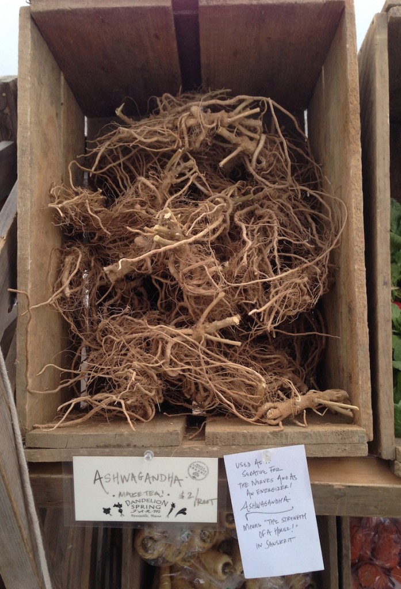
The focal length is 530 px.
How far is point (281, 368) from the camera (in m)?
0.590
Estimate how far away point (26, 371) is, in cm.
52.4
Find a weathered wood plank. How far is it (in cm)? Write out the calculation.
Location: (376, 225)
Edge pixels: (376, 16), (386, 458)
Span in pixels = √((386 - 376)² + (458 - 16)²) = 442 px
Real span ≈ 45.0 cm
Distance = focal length · real span / span in pixels = 530 · 45.0 / 442 = 54.0 cm
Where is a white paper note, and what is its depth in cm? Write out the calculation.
Location: (145, 489)
Edge pixels: (73, 488), (216, 490)
Span in pixels = √((216 - 73)² + (490 - 488)²) = 143 px
Real span ≈ 13.3 cm
Distance = focal length · real span / span in pixels = 530 · 13.3 / 143 = 49.3 cm
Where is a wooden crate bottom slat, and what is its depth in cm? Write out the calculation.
Location: (202, 442)
Edge pixels: (25, 440), (365, 435)
Span in pixels = √((365 - 25)² + (440 - 435)²) = 340 px
Real span ≈ 31.6 cm
Distance = focal length · real span / span in pixels = 530 · 31.6 / 340 = 49.3 cm
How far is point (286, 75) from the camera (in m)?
0.665
